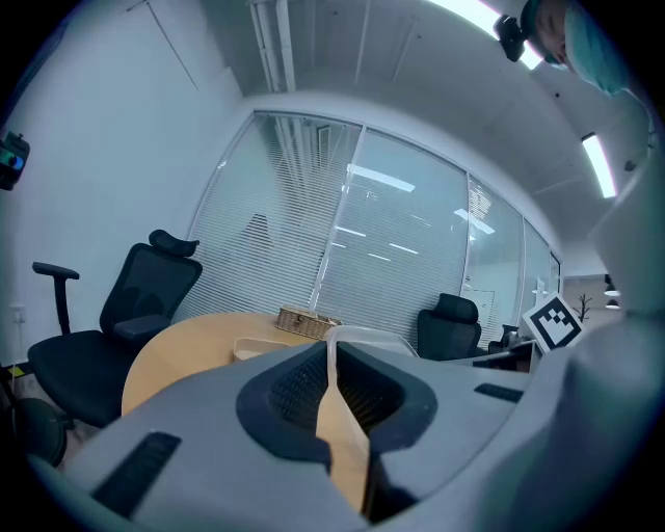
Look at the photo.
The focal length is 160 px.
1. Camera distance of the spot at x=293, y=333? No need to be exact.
27 inches
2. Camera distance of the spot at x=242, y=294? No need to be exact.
39 inches
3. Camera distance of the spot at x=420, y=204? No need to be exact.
44 inches
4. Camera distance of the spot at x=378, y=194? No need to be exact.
44 inches
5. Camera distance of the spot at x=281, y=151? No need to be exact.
43 inches
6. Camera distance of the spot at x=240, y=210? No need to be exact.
41 inches
